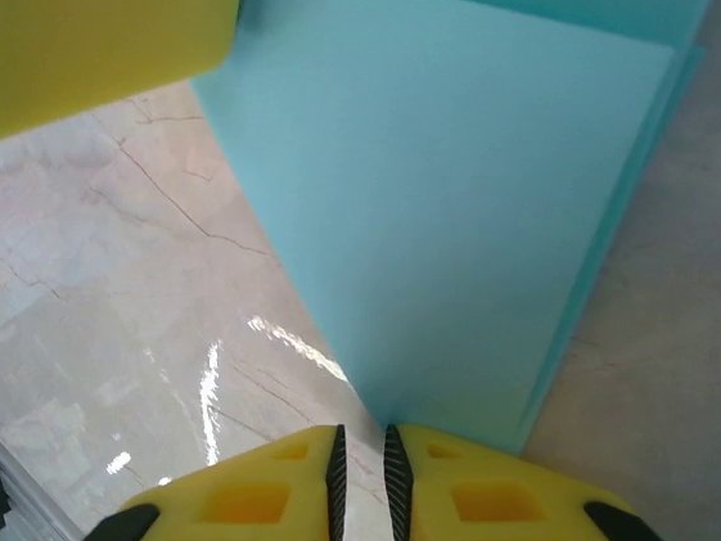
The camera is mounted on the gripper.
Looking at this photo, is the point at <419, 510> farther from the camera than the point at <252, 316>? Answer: No
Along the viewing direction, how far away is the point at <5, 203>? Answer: Somewhere near 16.0 cm.
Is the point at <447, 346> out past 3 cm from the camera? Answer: Yes
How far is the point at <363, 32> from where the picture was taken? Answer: About 6.6 cm.
